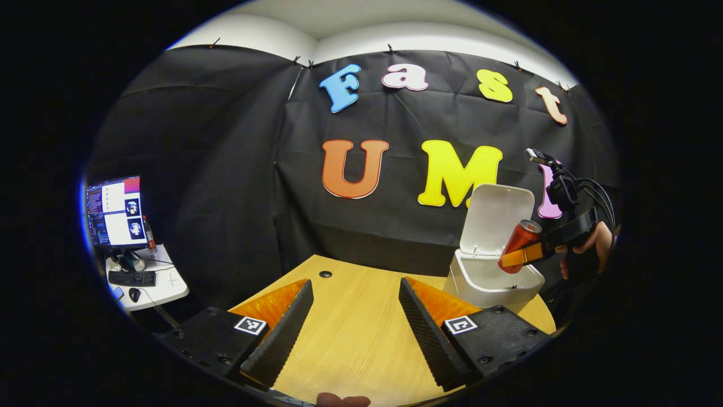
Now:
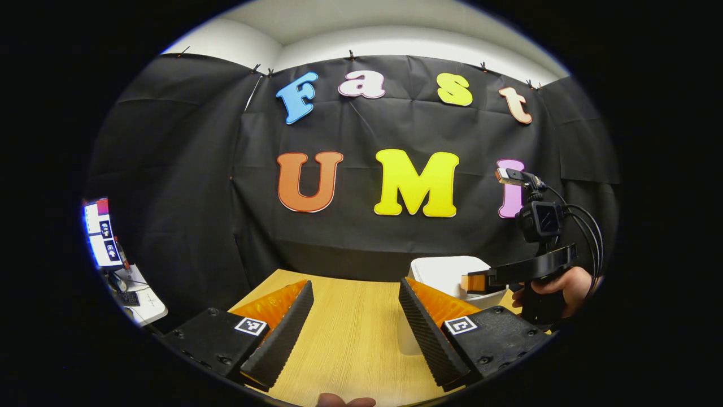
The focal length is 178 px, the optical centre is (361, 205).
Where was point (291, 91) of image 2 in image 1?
[334, 82]
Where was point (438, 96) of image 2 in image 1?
[480, 91]
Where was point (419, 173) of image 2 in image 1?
[464, 165]
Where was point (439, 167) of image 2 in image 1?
[484, 161]
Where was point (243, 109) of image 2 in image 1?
[287, 98]
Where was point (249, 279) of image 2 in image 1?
[283, 263]
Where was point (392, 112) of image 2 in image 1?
[437, 105]
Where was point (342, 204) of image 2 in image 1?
[386, 192]
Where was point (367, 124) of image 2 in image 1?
[412, 115]
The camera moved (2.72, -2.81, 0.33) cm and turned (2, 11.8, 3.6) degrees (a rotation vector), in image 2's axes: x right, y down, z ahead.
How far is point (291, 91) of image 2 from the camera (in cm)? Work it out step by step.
Same point in image 1: (334, 82)
Lens distortion: too large to triangulate
Depth ~ 68.4 cm
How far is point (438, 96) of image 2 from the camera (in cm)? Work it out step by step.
Same point in image 1: (480, 91)
Lens distortion: too large to triangulate
Depth ~ 61.5 cm
